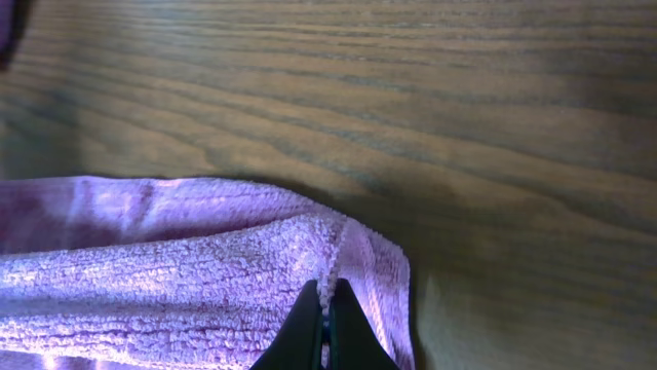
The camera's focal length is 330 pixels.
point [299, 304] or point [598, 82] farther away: point [598, 82]
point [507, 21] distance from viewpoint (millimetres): 159
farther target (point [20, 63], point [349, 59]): point [20, 63]
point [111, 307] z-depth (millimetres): 165
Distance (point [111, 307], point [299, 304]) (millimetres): 139
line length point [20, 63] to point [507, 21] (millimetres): 353
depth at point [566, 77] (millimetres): 146
